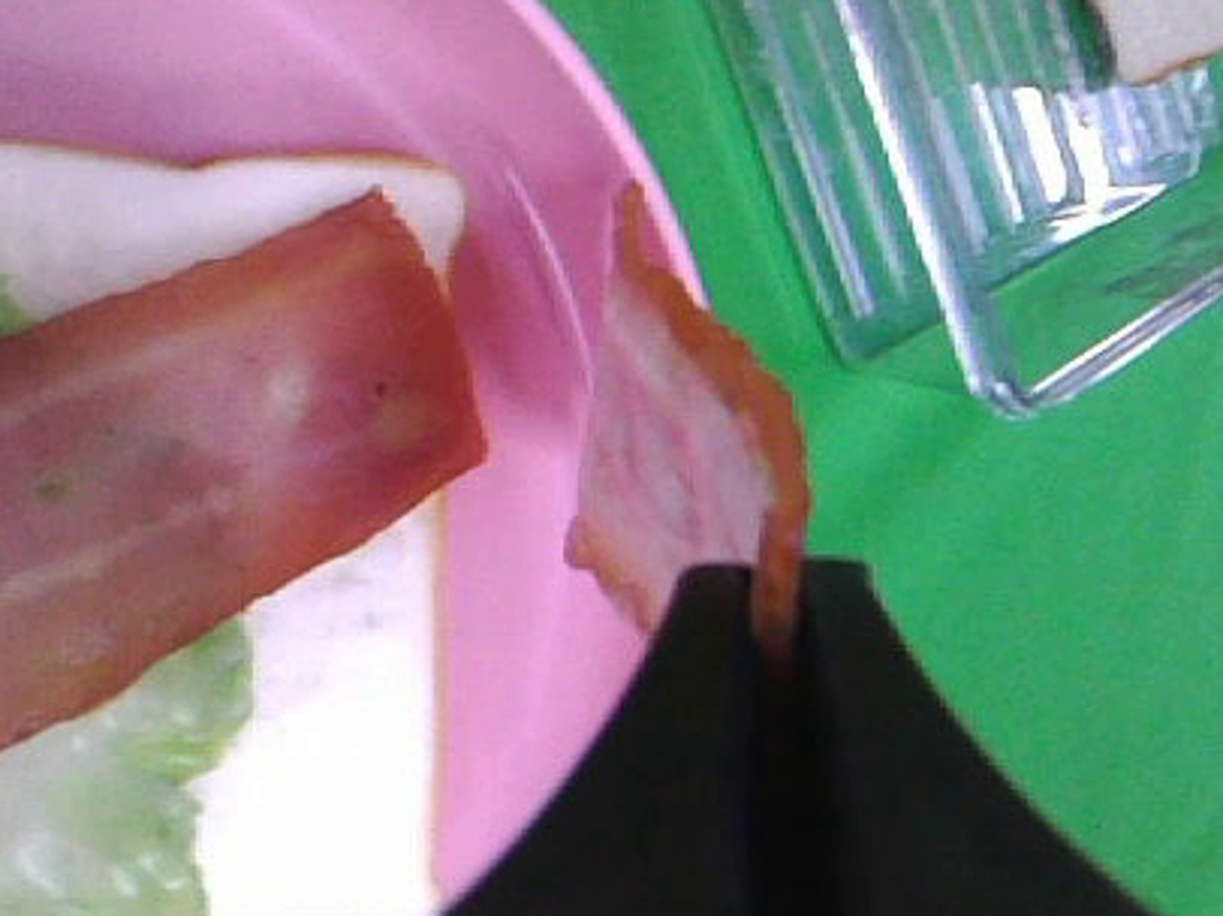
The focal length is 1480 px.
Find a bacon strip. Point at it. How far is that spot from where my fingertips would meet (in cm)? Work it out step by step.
Where the fingertips would meet: at (762, 670), depth ≈ 12.1 cm
Bacon strip: at (67, 495), depth ≈ 17.2 cm
Ahead = object depth - fingertip depth = 17.2 - 12.1 = 5.1 cm
Right of the fingertips ≈ -8.0 cm
Down from the fingertips ≈ -0.7 cm
Distance = √(ahead² + right² + down²) = √(5.1² + (-8.0)² + (-0.7)²) = 9.5 cm
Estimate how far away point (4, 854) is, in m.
0.172
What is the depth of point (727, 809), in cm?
8.2
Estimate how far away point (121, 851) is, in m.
0.179
